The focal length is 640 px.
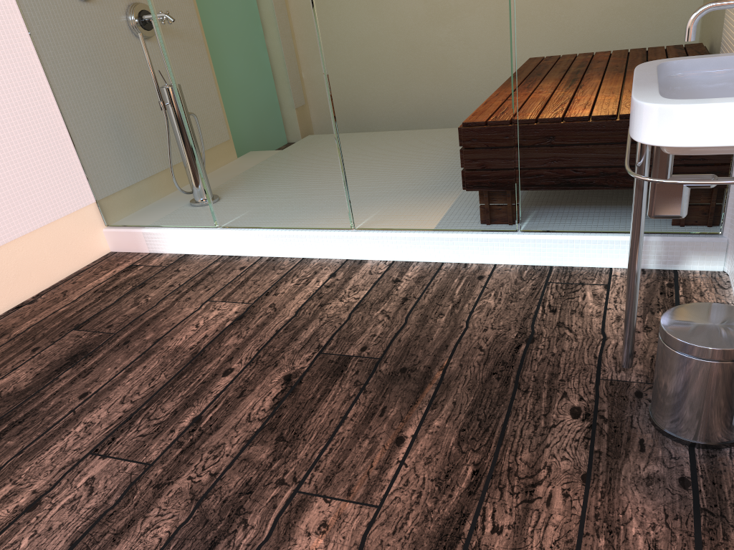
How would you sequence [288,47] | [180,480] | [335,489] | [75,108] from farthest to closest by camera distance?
[75,108], [288,47], [180,480], [335,489]

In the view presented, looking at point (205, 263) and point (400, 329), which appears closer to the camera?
point (400, 329)

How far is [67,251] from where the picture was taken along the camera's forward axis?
298 cm

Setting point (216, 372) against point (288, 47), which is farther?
point (288, 47)

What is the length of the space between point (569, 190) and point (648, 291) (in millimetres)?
447

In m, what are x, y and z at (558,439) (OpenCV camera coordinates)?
(0.47, 0.34, 1.56)

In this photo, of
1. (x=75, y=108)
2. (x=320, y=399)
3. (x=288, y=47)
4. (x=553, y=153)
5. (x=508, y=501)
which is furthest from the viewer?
(x=75, y=108)

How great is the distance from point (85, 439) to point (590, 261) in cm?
181

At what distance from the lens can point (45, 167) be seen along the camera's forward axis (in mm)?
2847

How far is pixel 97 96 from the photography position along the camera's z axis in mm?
2791

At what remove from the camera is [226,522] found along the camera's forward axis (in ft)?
4.79

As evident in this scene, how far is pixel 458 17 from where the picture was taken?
2123mm

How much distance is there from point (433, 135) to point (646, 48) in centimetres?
75

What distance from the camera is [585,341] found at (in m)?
1.92

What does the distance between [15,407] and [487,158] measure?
5.91 ft

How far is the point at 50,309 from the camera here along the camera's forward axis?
2.66 meters

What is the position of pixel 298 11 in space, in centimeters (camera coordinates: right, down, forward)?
(-25, -105, 230)

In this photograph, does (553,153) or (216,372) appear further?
(553,153)

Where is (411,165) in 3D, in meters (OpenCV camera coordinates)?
(0.17, -0.52, 2.44)

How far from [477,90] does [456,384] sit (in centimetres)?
106

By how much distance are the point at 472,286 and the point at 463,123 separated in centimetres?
59

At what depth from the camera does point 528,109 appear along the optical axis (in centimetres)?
218

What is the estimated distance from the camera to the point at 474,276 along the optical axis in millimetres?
2430
